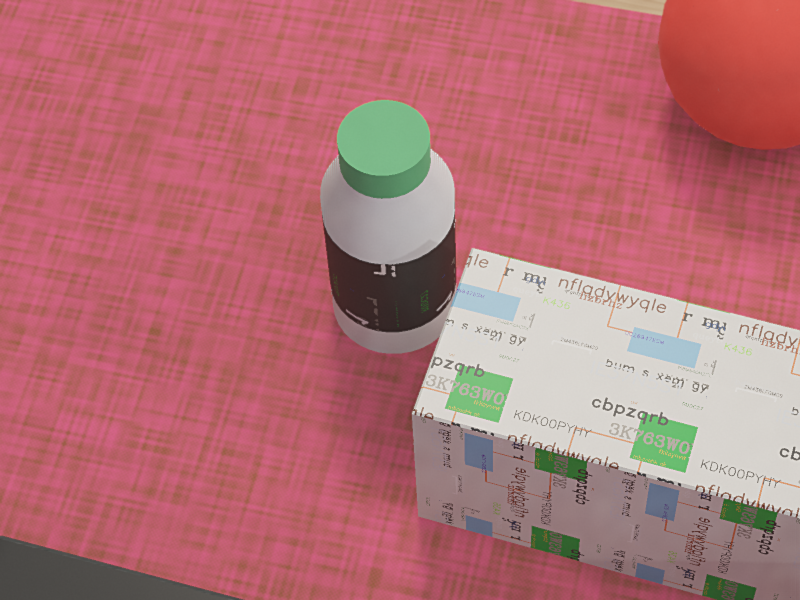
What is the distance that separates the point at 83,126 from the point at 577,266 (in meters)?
0.199

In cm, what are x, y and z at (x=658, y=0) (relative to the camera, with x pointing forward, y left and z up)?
(198.2, -24.9, 28.8)

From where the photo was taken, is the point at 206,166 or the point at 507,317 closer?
the point at 507,317

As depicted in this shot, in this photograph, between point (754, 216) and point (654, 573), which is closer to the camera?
point (654, 573)

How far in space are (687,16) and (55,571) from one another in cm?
29.4

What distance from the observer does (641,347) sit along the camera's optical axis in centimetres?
64.7

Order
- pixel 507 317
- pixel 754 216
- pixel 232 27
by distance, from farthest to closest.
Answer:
pixel 232 27
pixel 754 216
pixel 507 317

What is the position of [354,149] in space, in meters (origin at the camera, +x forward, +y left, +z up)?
(0.660, 0.015, 0.048)

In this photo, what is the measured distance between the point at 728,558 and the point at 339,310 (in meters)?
0.167

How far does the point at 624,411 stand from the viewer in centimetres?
63.5

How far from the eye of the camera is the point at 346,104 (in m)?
0.794

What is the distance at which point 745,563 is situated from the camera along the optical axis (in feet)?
2.139

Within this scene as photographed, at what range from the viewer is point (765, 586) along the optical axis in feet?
2.169

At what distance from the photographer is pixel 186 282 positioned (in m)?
0.754

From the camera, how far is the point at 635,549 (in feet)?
2.193

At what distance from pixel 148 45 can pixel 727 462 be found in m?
0.312

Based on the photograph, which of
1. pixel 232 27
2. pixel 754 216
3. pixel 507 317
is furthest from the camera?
pixel 232 27

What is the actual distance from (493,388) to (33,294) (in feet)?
0.658

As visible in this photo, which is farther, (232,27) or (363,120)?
(232,27)

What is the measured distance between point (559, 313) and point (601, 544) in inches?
3.13

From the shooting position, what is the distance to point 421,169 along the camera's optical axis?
66.2 centimetres

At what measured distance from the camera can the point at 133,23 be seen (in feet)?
2.686

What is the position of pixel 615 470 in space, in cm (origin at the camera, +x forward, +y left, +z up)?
(62.7, -6.6, -5.2)
